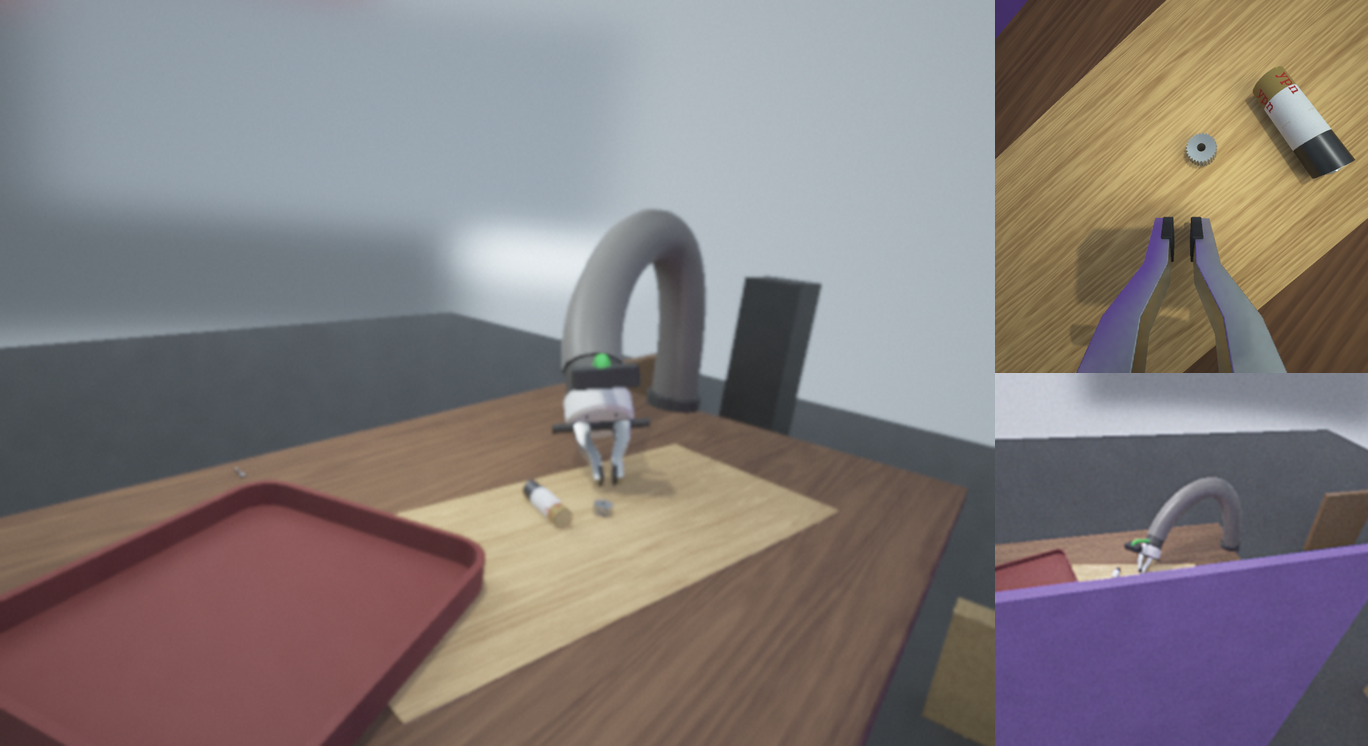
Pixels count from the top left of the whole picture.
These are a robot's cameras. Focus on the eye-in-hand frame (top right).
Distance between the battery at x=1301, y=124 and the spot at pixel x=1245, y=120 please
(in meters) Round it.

0.04 m

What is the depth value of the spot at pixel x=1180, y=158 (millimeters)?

128 mm

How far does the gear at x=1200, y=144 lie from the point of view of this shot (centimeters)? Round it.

12 cm

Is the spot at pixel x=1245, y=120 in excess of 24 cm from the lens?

No

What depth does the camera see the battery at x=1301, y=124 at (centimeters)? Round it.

10 cm

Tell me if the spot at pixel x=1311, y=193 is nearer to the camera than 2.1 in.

No

